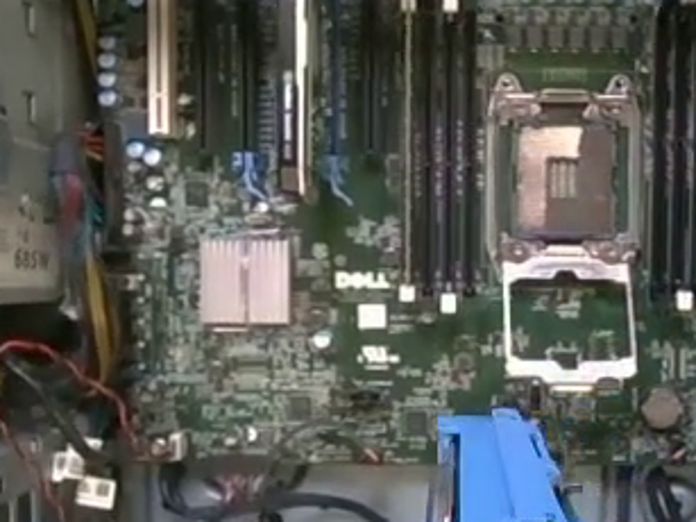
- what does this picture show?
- The inside of an opened Dell computer, with the motherboard and an open CPU socket in view.
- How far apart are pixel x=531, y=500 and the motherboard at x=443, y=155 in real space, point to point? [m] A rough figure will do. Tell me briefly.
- Roughly 0.32 metres in a straight line.
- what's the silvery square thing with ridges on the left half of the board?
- It's a finned metal heatsink.
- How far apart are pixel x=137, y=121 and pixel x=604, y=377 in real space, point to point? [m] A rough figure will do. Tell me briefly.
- Around 0.26 metres, point to point.
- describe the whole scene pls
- An opened Dell computer, with its green circuit board seen from above. The CPU socket's metal frame is swung open, with memory slots on both sides of it and a finned heatsink further left. Cables and a metal power supply case are along the left edge, and a blue plastic part sticks up at the bottom.
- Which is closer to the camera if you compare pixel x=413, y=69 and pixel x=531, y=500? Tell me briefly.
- Pixel x=531, y=500 is in front.
